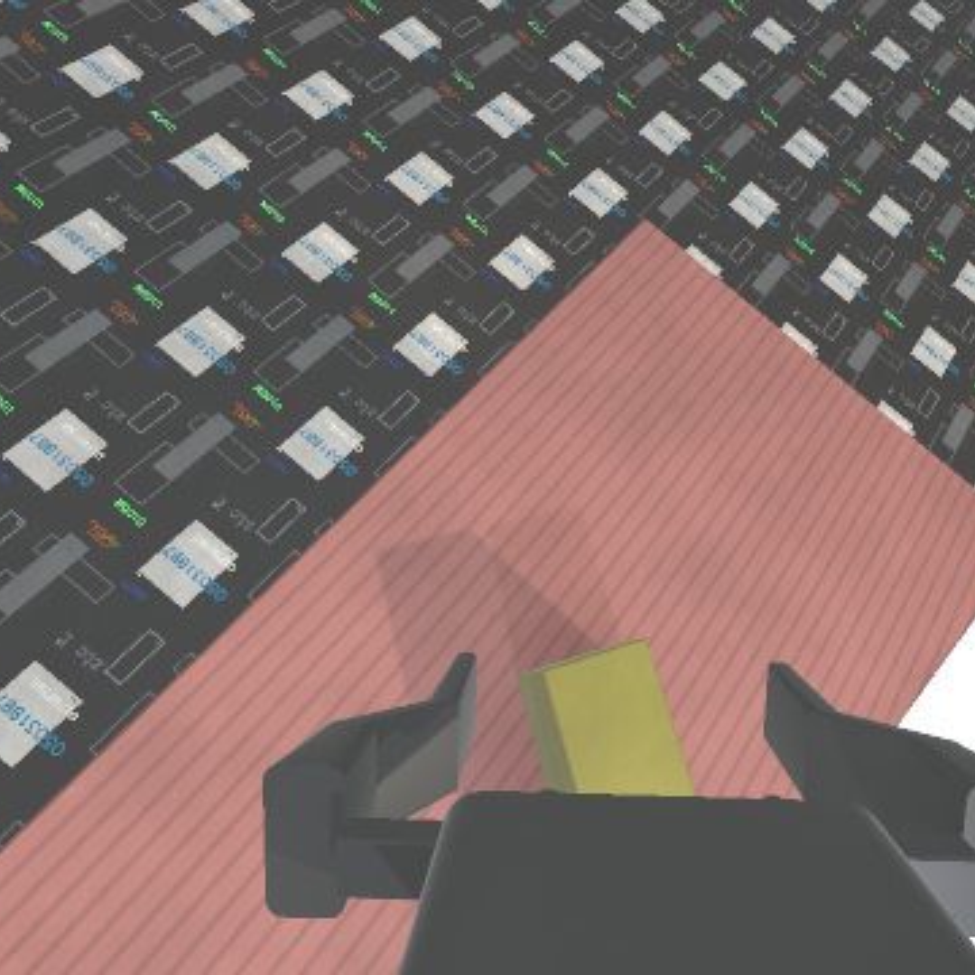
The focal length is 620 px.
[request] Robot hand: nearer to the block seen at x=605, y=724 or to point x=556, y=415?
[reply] The block seen at x=605, y=724
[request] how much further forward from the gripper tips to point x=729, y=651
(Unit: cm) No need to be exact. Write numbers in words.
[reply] Nineteen centimetres
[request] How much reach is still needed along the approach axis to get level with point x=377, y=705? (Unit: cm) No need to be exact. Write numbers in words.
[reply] Fourteen centimetres
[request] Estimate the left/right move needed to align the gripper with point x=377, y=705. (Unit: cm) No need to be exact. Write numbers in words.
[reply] Left ten centimetres
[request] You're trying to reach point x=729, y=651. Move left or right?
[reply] Right
